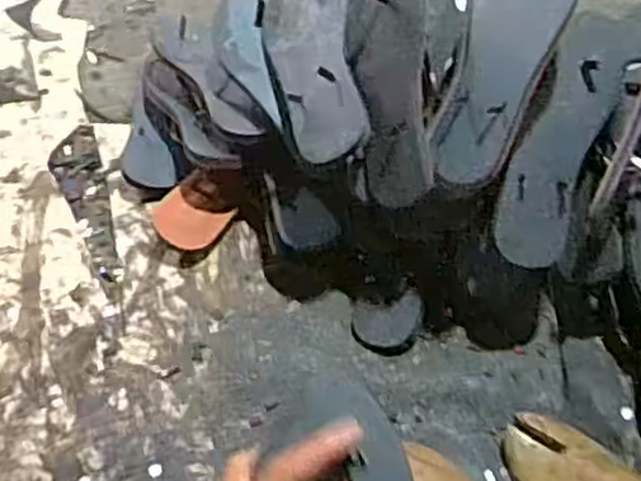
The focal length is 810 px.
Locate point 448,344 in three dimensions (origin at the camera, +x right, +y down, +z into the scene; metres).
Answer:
(0.134, 0.108, 0.837)

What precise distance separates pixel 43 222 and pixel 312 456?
59.4 cm

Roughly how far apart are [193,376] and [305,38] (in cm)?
35.8

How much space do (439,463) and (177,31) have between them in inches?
22.53

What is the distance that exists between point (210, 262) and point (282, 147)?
158 mm

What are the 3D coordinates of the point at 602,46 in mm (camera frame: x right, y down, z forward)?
(271, -187, 757)

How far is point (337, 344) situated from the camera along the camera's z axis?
835mm

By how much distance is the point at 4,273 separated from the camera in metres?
0.905

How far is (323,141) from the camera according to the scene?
747 mm

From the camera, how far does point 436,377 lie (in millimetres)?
818

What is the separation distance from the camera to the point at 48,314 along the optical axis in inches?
34.43

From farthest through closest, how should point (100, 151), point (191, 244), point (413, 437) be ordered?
1. point (100, 151)
2. point (191, 244)
3. point (413, 437)

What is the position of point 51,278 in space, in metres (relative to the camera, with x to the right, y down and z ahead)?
(-0.289, 0.041, 0.898)

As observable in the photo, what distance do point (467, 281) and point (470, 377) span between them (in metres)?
0.099

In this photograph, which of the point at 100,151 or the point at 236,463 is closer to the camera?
the point at 236,463

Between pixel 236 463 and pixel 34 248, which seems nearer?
pixel 236 463

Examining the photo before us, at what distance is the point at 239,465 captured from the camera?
19.08 inches

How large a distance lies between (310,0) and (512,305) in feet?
1.239

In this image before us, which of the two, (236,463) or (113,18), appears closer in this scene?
(236,463)

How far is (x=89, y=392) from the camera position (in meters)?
0.821

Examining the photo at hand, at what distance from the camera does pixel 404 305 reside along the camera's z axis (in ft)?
2.736

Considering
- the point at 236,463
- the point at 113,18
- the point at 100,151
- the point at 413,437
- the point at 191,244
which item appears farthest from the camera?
the point at 113,18

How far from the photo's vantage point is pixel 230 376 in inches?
32.63
